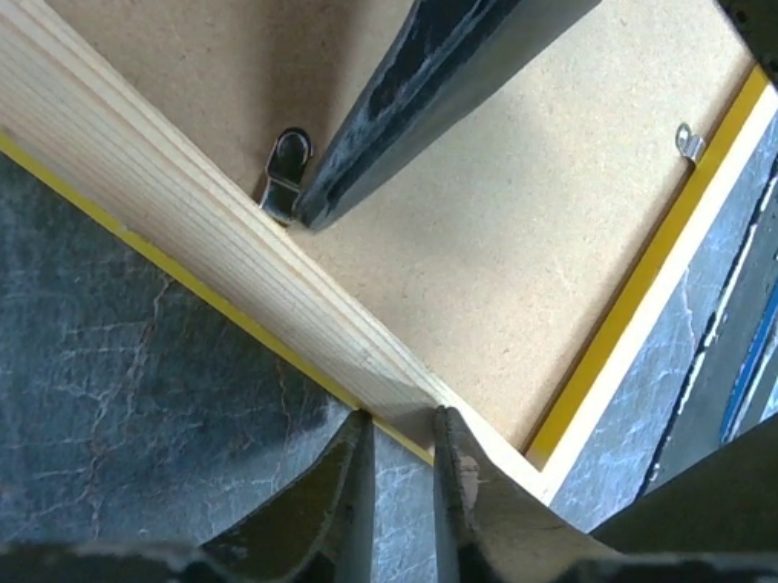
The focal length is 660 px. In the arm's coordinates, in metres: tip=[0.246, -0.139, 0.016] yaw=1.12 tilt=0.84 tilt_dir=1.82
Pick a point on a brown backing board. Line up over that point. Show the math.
Brown backing board: at (487, 250)
Spot straight below the gripper: (401, 422)
Error right in the image ≈ 0.030 m
Error up in the image ≈ 0.034 m
Image right, in the arm's axes = (cos(yaw), sin(yaw)) = (cos(1.12), sin(1.12)) = (0.436, 0.900)
Image up, in the arm's axes = (-sin(yaw), cos(yaw)) = (-0.900, 0.436)
Move = error right * image right + error up * image up = 0.030 * (0.436, 0.900) + 0.034 * (-0.900, 0.436) = (-0.018, 0.042) m
Target = tip + move = (0.246, -0.139) + (-0.018, 0.042) = (0.228, -0.097) m
Distance to move = sqrt((-0.018)^2 + 0.042^2) = 0.046 m
Lined up to begin with (within 0.02 m)? 0.046 >= 0.02, so no
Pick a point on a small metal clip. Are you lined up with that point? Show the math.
Small metal clip: at (293, 147)
Spot straight below the gripper: (401, 422)
Error right in the image ≈ -0.023 m
Error up in the image ≈ 0.061 m
Image right, in the arm's axes = (cos(yaw), sin(yaw)) = (cos(1.12), sin(1.12)) = (0.436, 0.900)
Image up, in the arm's axes = (-sin(yaw), cos(yaw)) = (-0.900, 0.436)
Move = error right * image right + error up * image up = -0.023 * (0.436, 0.900) + 0.061 * (-0.900, 0.436) = (-0.065, 0.006) m
Target = tip + move = (0.246, -0.139) + (-0.065, 0.006) = (0.181, -0.133) m
Distance to move = sqrt((-0.065)^2 + 0.006^2) = 0.065 m
Lined up (within 0.02 m)? 0.065 >= 0.02, so no
